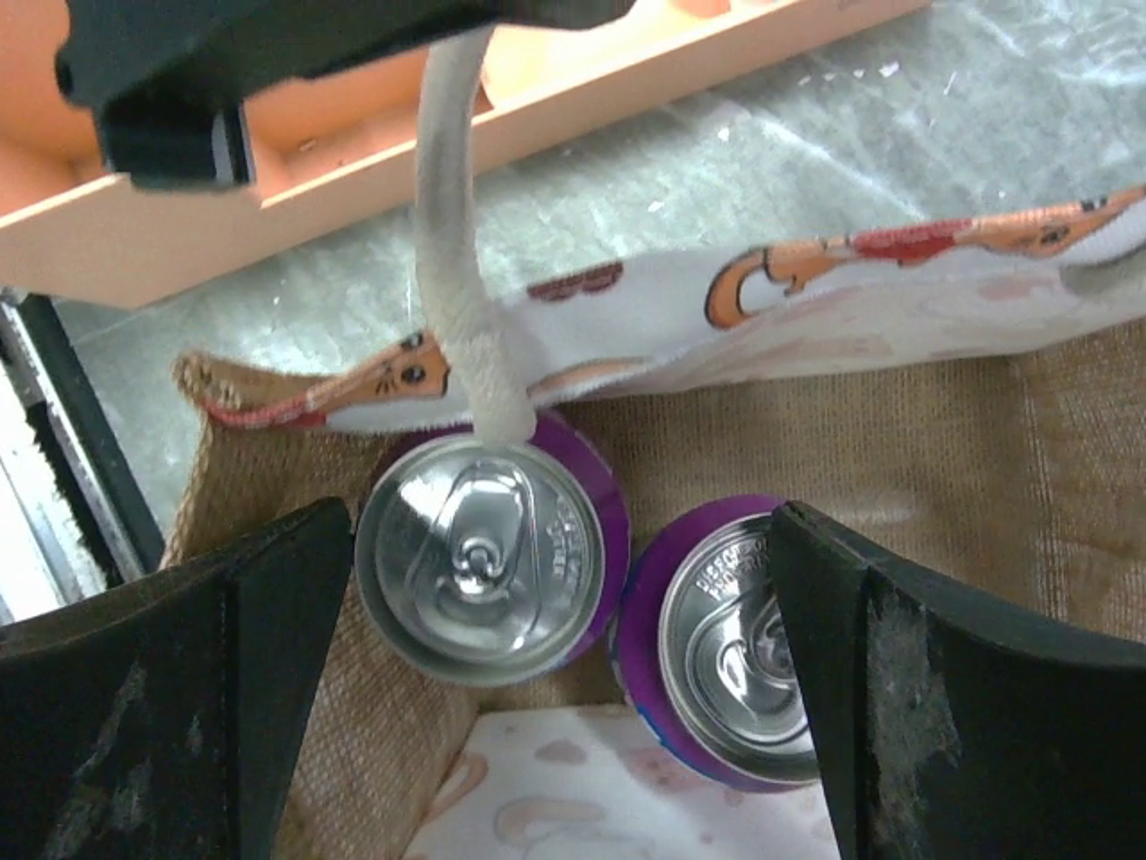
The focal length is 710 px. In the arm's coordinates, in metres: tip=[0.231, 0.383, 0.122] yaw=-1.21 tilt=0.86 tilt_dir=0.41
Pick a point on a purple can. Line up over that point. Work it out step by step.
Purple can: pixel (491, 550)
Where the gripper would land: (571, 504)
Offset right in the picture ~ -0.017 m
Offset up in the picture ~ -0.009 m
Picture right, in the arm's axes = (cos(yaw), sin(yaw)) = (cos(-1.21), sin(-1.21)) = (0.353, -0.936)
Picture up, in the arm's axes = (-sin(yaw), cos(yaw)) = (0.936, 0.353)
Move = offset right * picture right + offset up * picture up = -0.017 * (0.353, -0.936) + (-0.009) * (0.936, 0.353) = (-0.014, 0.013) m
Target = tip + move = (0.231, 0.383) + (-0.014, 0.013) = (0.217, 0.396) m
Length of the move = sqrt((-0.014)**2 + 0.013**2) = 0.019 m
Lined up to begin with (within 0.02 m)? 0.019 < 0.02, so yes
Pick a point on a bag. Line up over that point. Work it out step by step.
Bag: pixel (933, 384)
Where the gripper would land: (571, 504)
Offset right in the picture ~ 0.120 m
Offset up in the picture ~ 0.029 m
Picture right, in the arm's axes = (cos(yaw), sin(yaw)) = (cos(-1.21), sin(-1.21)) = (0.353, -0.936)
Picture up, in the arm's axes = (-sin(yaw), cos(yaw)) = (0.936, 0.353)
Move = offset right * picture right + offset up * picture up = 0.120 * (0.353, -0.936) + 0.029 * (0.936, 0.353) = (0.070, -0.102) m
Target = tip + move = (0.231, 0.383) + (0.070, -0.102) = (0.301, 0.281) m
Length of the move = sqrt(0.070**2 + (-0.102)**2) = 0.124 m
Lined up to begin with (within 0.02 m)? 0.124 >= 0.02, so no
